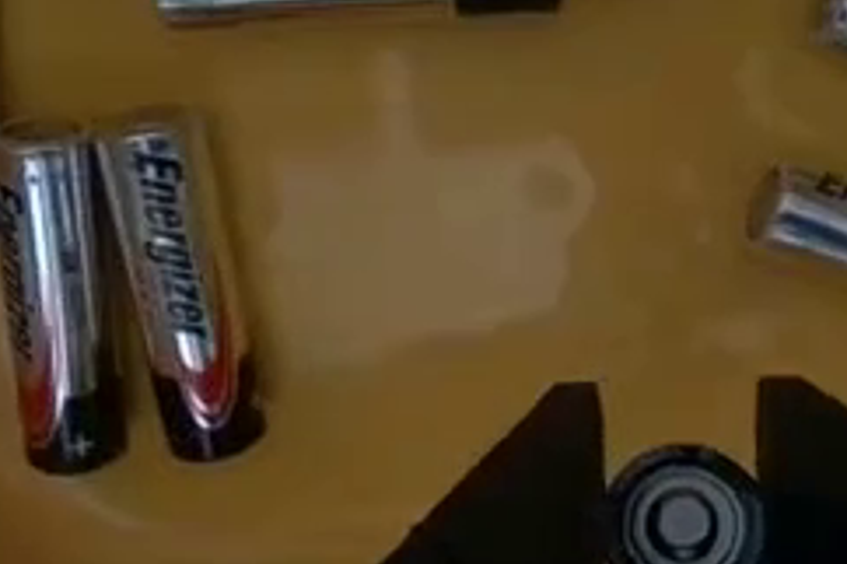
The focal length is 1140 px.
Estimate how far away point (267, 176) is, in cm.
15.8
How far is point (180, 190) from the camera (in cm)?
15.1
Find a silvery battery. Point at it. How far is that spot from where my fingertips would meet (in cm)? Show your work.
Where the fingertips would meet: pixel (662, 437), depth ≈ 11.0 cm
Silvery battery: pixel (40, 155), depth ≈ 14.6 cm
Forward = object depth - fingertip depth = 14.6 - 11.0 = 3.6 cm
Right of the fingertips ≈ -7.7 cm
Down from the fingertips ≈ -3.0 cm
Straight-line distance = sqrt(forward^2 + right^2 + down^2) = sqrt(3.6^2 + (-7.7)^2 + (-3.0)^2) = 9.0 cm
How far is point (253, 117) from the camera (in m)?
0.15
